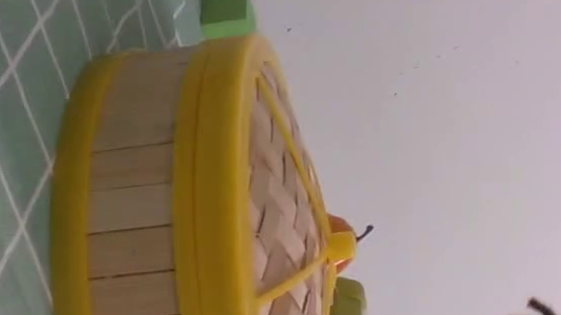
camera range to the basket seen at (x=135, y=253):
35.9 cm
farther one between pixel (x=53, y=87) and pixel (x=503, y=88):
pixel (x=503, y=88)
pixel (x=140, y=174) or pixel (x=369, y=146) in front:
pixel (x=140, y=174)
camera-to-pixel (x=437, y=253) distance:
96.4 cm
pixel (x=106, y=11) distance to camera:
47.2 cm
